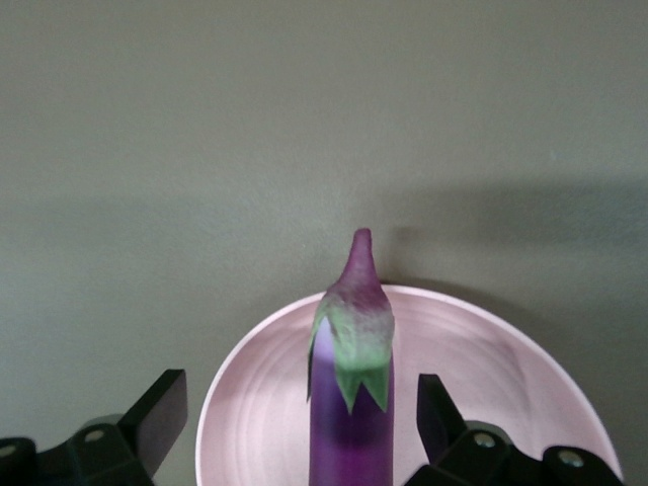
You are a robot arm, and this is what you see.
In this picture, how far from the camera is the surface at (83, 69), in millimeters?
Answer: about 243 millimeters
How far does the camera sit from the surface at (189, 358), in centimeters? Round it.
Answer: about 24 centimeters
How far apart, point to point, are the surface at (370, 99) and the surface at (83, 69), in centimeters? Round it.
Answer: about 18 centimeters
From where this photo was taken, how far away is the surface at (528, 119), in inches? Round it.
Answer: about 7 inches
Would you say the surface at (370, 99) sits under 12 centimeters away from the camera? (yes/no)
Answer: no
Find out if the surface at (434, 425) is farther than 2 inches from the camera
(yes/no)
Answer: yes
